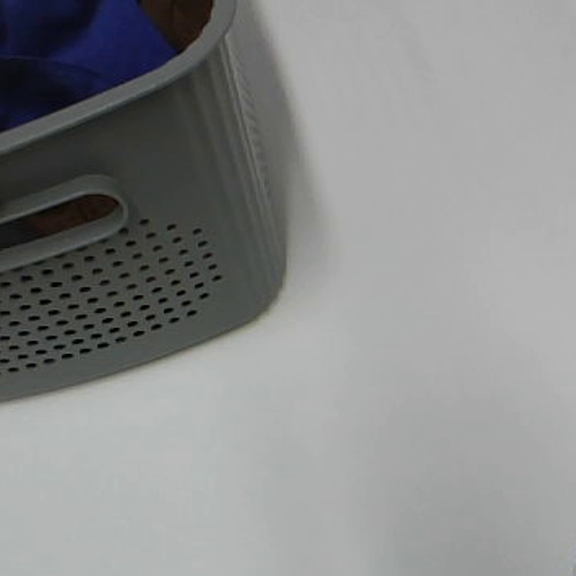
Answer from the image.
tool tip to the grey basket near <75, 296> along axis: 10.7 inches
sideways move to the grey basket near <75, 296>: 3.5 inches left
